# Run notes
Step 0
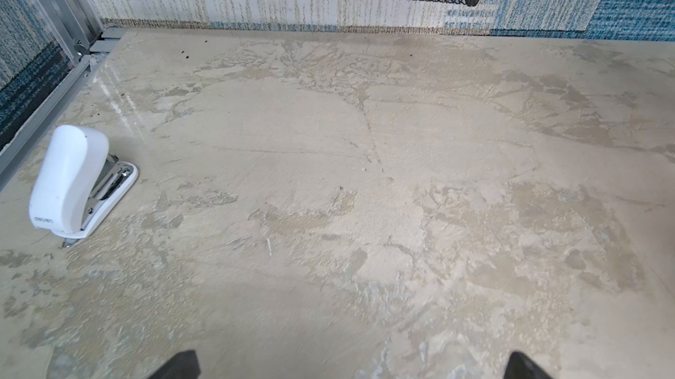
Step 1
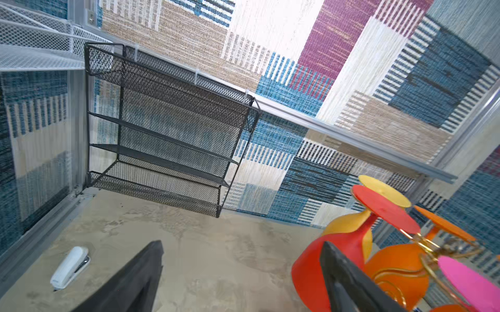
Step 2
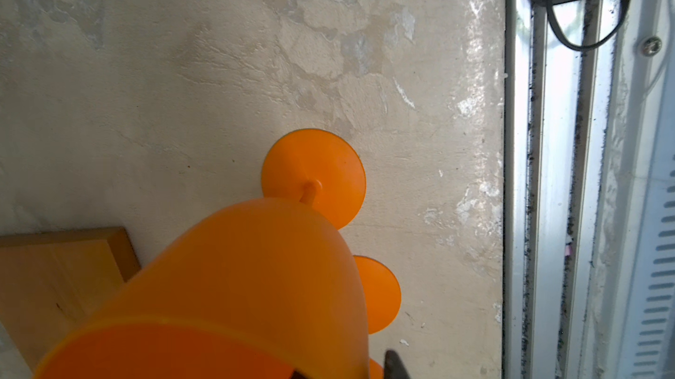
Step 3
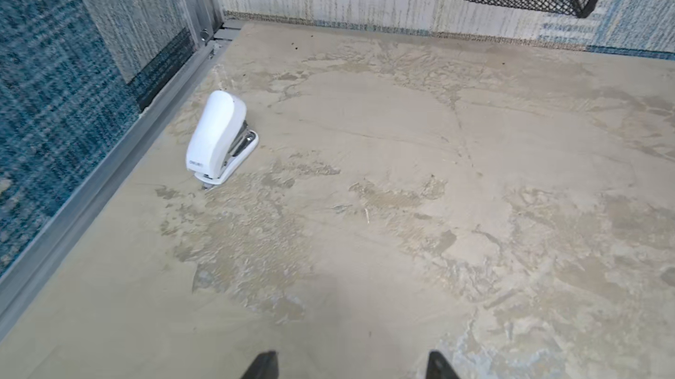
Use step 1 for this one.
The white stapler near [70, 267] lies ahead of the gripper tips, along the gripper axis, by 13.5 centimeters.
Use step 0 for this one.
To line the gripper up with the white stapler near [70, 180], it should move 15.6 centimeters left and 1.1 centimeters up.
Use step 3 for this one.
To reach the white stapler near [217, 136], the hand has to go left.
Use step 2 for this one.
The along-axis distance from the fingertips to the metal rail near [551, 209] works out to 13.6 centimeters.
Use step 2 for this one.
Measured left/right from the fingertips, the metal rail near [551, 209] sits 15.0 centimeters right.
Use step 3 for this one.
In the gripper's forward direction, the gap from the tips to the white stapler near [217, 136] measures 15.1 centimeters.
